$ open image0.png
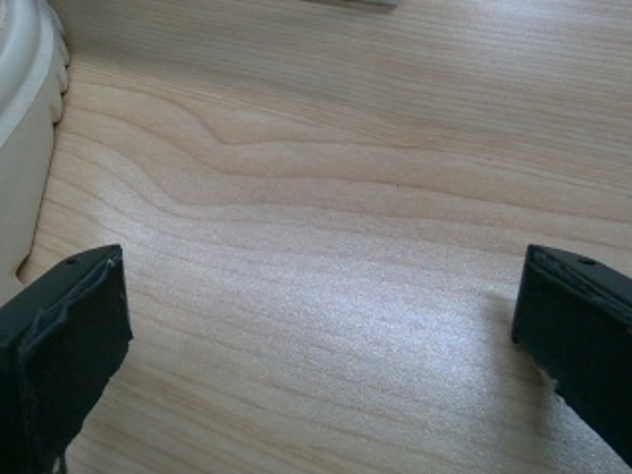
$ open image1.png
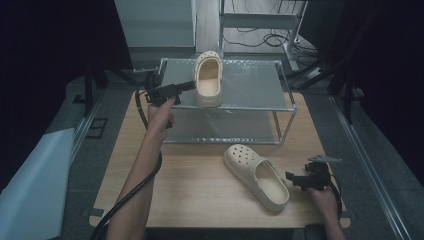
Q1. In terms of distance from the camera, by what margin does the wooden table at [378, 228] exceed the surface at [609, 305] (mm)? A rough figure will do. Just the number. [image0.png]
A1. 53

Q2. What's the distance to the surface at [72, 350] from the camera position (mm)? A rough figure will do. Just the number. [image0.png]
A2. 65

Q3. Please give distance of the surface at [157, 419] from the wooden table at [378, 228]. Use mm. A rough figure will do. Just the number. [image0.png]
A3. 76

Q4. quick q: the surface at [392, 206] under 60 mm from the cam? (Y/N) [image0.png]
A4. N.

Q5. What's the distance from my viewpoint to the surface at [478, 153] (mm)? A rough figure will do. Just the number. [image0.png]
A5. 131

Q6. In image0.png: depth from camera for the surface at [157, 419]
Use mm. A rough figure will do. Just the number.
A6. 102

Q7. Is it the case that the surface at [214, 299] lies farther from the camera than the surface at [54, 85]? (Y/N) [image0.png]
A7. N.

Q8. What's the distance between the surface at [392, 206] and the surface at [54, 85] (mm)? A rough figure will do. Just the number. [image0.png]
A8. 126

